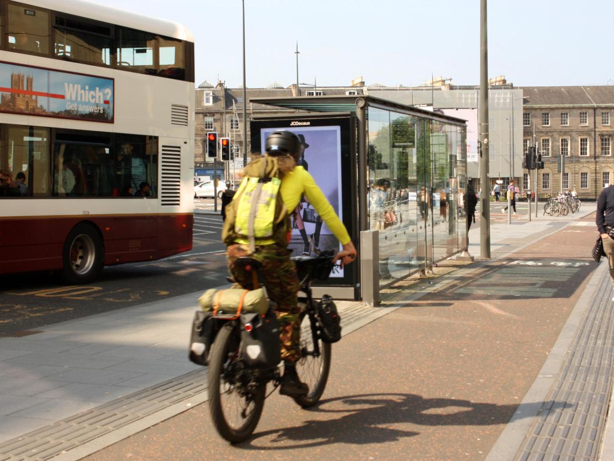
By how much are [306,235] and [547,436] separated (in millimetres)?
6042

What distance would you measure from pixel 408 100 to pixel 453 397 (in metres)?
75.4

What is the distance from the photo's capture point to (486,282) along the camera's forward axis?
13084 mm

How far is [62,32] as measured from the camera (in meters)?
12.9

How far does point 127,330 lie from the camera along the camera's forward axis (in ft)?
28.7

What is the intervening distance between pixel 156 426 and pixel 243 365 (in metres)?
0.98

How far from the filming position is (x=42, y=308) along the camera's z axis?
1068 cm

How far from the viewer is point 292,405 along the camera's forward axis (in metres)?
5.62

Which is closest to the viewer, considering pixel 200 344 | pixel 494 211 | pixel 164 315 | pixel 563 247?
pixel 200 344

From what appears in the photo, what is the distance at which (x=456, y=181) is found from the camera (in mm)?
16289

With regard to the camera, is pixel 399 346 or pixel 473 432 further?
pixel 399 346

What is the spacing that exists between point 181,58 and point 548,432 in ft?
38.4

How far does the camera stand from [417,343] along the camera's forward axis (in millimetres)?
7897

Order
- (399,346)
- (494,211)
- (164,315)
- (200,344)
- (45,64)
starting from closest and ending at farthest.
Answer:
(200,344), (399,346), (164,315), (45,64), (494,211)

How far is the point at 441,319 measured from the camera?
9.36 metres

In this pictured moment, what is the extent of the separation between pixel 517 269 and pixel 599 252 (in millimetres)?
4657

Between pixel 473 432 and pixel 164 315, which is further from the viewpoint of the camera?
pixel 164 315

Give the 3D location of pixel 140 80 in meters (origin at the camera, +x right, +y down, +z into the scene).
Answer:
(-2.90, -2.61, 14.29)

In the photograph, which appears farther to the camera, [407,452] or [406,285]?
[406,285]

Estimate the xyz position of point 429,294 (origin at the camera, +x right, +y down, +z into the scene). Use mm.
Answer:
(1731, 904, 11695)

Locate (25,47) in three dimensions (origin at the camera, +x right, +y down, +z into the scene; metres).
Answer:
(-4.24, -2.74, 12.31)

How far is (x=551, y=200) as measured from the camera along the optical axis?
1764 inches

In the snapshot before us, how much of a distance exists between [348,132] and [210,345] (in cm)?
632
